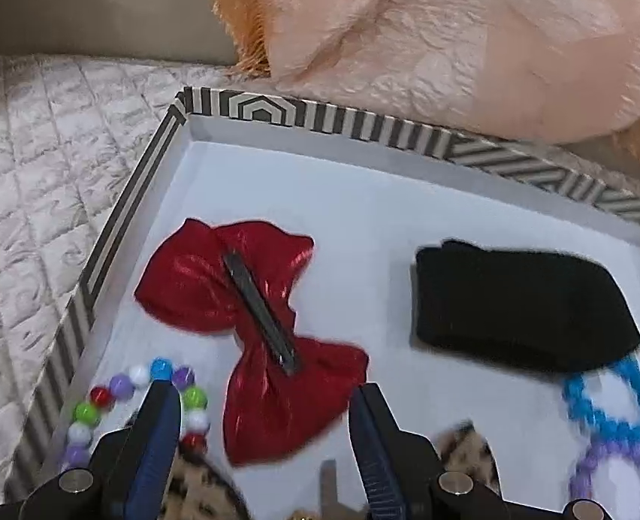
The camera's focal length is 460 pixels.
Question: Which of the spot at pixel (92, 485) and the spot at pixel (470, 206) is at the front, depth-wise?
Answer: The spot at pixel (92, 485)

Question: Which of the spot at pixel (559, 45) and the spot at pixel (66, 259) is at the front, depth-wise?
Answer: The spot at pixel (66, 259)

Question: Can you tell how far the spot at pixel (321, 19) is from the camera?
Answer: 10.4 inches

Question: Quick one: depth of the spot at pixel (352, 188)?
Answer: 9.8 inches

